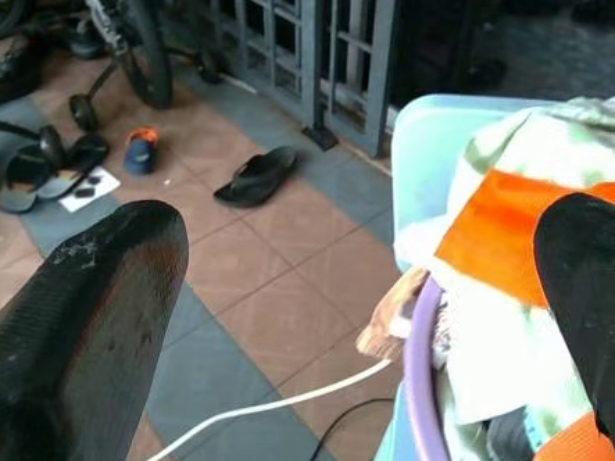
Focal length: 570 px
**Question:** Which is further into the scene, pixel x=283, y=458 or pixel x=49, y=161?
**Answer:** pixel x=49, y=161

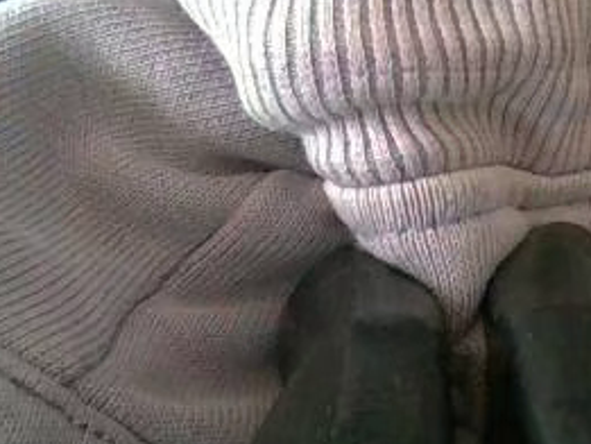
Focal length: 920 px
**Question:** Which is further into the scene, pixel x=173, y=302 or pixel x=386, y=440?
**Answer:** pixel x=173, y=302

